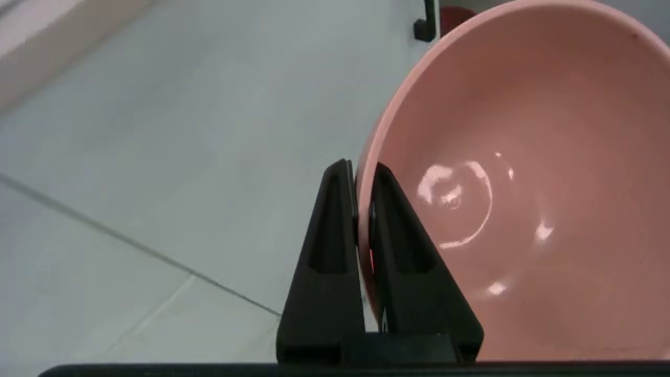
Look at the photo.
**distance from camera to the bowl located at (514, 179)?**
Along the camera's viewing axis, the bowl located at (514, 179) is 16.7 centimeters out.

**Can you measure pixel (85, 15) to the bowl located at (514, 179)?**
Pixel (85, 15) and the bowl located at (514, 179) sit about 24.5 centimeters from each other.

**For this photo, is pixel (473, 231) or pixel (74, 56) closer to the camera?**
Out of pixel (473, 231) and pixel (74, 56), closest to the camera is pixel (473, 231).

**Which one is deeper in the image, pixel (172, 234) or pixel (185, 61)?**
Checking pixel (185, 61) against pixel (172, 234), the farther from the camera turns out to be pixel (172, 234).

